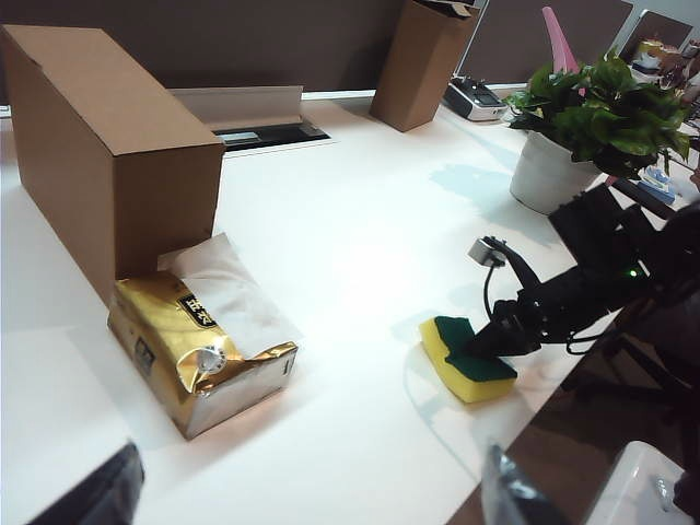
(1) what's the forward distance to the tissue pack at (201, 349) from the fingertips along the tool axis
[A] 9.4 inches [B] 4.2 inches [C] 2.8 inches [D] 6.3 inches
Solution: A
(2) How far apart sideways are the gripper tips and the tissue pack at (201, 349), and in what direction?
[A] 4.5 inches to the left [B] 4.5 inches to the right
Solution: A
